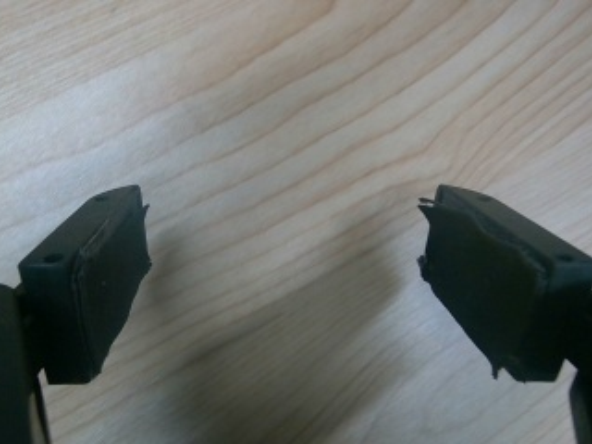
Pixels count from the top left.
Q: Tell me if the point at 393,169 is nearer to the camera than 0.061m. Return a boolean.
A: false
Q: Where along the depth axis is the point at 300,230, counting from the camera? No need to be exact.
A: 11cm, roughly.
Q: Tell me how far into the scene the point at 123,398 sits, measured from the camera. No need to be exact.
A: The depth is 10cm.
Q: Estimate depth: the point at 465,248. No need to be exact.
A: The depth is 9cm.
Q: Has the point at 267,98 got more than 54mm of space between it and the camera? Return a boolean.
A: true
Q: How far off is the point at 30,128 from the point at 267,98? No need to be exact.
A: Roughly 7cm.
